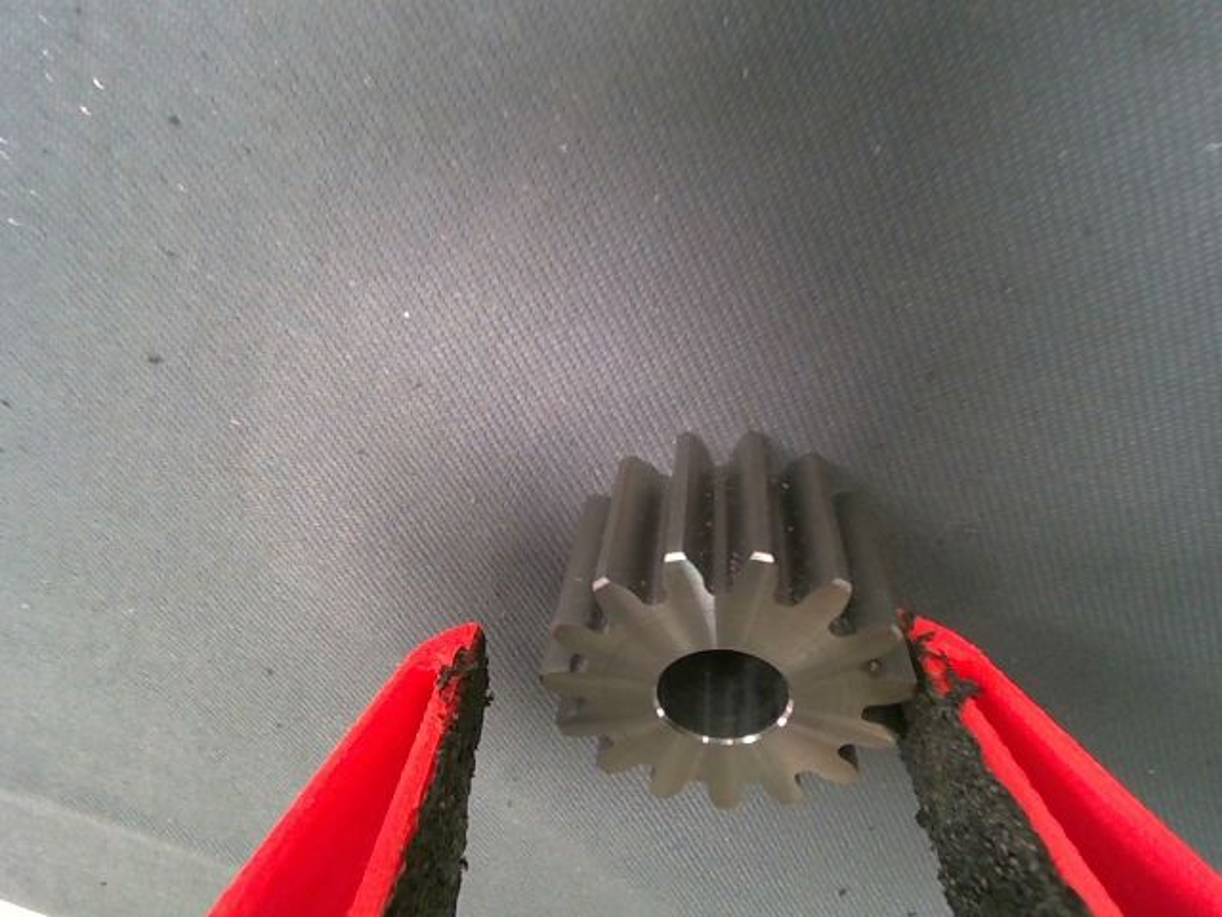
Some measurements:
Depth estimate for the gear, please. about 3.0 inches
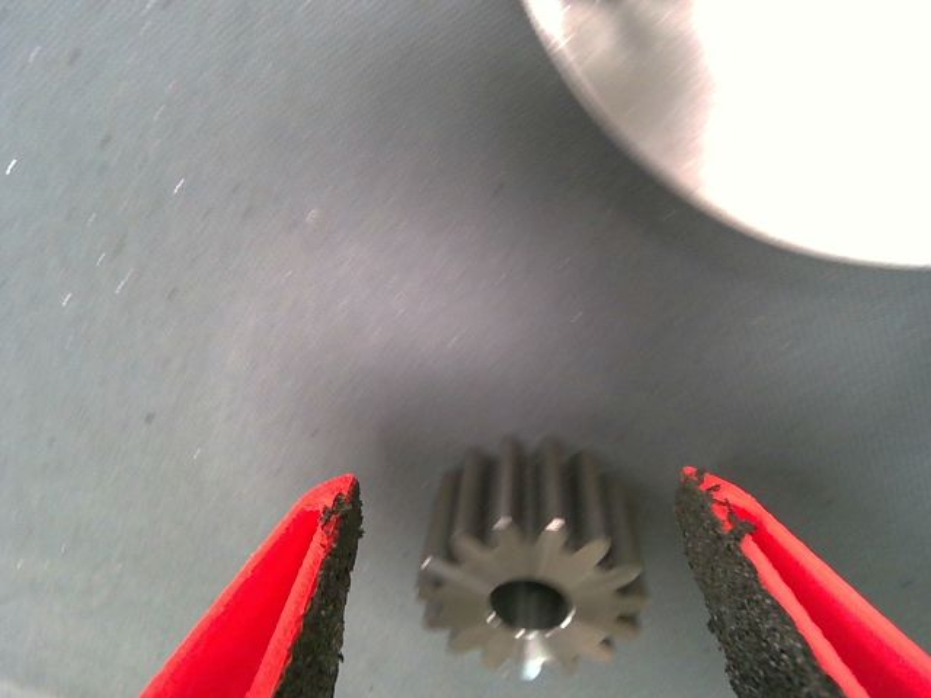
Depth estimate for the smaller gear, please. about 3.8 inches
